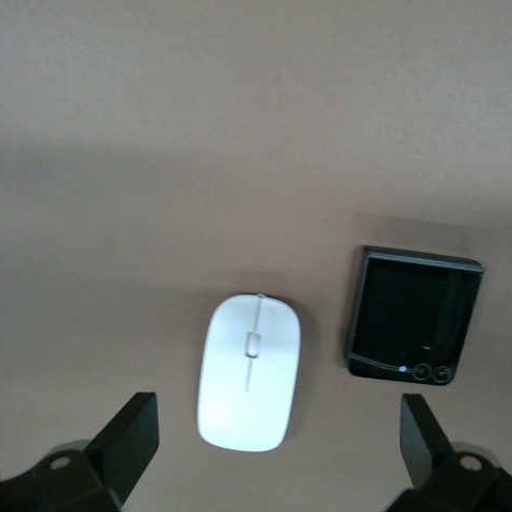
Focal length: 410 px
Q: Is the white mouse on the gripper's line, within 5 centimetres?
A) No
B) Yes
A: B
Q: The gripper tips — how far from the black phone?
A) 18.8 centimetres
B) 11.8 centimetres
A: B
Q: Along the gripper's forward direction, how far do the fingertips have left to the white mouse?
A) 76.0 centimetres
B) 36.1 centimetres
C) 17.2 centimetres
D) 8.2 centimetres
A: D
